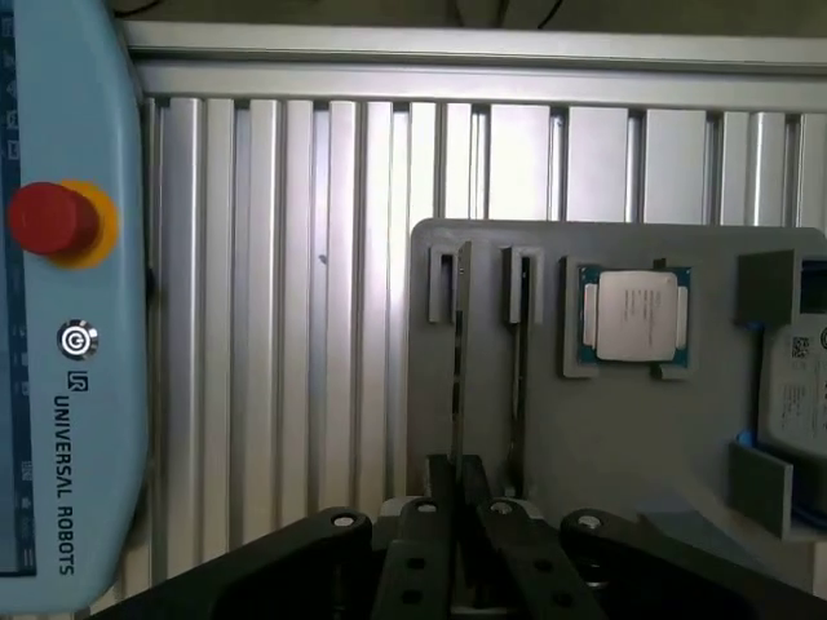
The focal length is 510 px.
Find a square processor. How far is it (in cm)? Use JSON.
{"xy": [633, 309], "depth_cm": 23.5}
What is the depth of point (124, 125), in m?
0.213
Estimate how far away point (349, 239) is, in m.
0.258
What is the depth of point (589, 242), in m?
0.248
